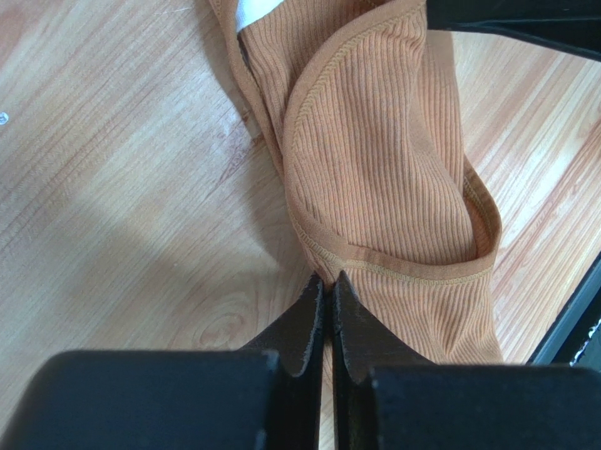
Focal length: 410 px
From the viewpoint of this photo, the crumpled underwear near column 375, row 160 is fourteen centimetres away.
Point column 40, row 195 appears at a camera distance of eleven centimetres.
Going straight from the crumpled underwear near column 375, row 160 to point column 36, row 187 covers ten centimetres.
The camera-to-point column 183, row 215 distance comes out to thirteen centimetres.
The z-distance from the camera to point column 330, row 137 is thirteen centimetres.
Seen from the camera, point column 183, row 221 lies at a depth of thirteen centimetres.
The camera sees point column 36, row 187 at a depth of eleven centimetres.
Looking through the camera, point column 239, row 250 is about fourteen centimetres away.
